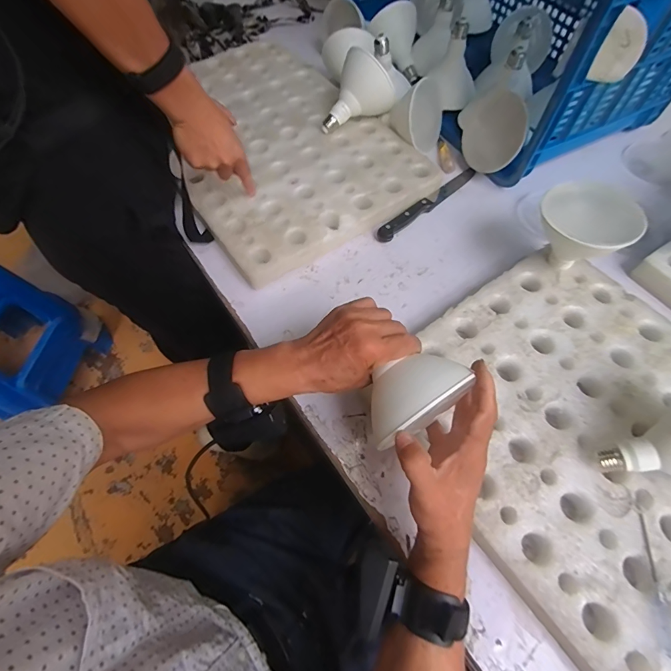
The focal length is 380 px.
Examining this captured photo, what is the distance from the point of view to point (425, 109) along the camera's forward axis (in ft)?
2.278

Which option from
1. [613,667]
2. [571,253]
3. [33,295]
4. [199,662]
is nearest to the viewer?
[199,662]

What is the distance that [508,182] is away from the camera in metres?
0.637

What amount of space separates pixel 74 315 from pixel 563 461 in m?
1.356

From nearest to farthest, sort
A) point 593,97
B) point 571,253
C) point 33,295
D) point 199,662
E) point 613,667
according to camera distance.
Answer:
point 199,662
point 613,667
point 571,253
point 593,97
point 33,295

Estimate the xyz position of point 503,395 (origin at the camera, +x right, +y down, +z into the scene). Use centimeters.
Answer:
(19.2, 6.8, 43.6)

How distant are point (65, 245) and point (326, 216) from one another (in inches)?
14.29

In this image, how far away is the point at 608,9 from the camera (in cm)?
42.7

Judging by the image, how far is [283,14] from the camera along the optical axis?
979 mm

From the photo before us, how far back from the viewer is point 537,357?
1.525ft

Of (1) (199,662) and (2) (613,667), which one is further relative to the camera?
(2) (613,667)

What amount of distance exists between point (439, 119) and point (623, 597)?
746 mm

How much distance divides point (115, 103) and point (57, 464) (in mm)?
399

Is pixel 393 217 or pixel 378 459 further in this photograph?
pixel 393 217

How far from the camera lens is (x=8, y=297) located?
1.027m

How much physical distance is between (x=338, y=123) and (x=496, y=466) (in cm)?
61.0

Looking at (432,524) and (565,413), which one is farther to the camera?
(565,413)

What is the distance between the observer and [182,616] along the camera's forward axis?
318mm

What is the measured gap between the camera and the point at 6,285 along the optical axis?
1.014 meters

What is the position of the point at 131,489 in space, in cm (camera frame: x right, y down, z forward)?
(-63.1, 47.8, 117.7)

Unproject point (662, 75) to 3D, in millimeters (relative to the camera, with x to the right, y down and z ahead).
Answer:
(535, -425, 622)

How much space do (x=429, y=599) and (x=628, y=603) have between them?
7.76 inches

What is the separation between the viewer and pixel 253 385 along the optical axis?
35.5cm
